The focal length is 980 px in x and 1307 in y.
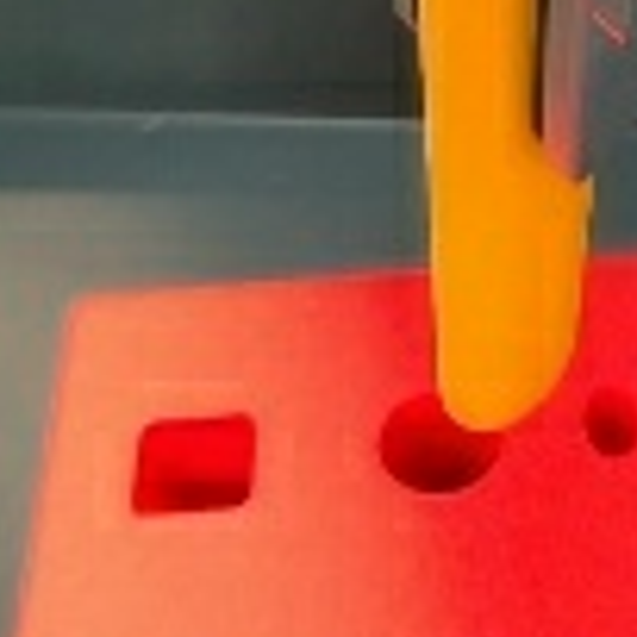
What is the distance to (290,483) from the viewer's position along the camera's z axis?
0.30 m

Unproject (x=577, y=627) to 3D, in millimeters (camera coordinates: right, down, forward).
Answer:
(72, 65, 269)

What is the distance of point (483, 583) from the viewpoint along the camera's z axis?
0.28 m

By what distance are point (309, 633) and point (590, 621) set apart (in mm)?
79

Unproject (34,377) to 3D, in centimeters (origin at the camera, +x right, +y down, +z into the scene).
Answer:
(-10.5, 1.6, 39.0)

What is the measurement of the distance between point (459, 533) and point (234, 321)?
9.2cm

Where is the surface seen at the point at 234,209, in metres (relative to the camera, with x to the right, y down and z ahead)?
(-0.033, -0.034, 0.411)

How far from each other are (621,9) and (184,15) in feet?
1.05

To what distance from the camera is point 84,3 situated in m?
0.42

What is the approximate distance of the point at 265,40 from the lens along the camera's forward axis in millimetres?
412

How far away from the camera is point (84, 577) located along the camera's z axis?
0.30 meters

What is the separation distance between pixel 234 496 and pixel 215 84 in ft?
0.49

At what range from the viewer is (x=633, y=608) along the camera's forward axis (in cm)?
26.8

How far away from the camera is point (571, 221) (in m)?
0.16

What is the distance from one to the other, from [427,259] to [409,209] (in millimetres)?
20

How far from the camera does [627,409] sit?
29.8 cm

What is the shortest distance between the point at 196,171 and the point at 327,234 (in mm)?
63

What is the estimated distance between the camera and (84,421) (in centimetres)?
32.0
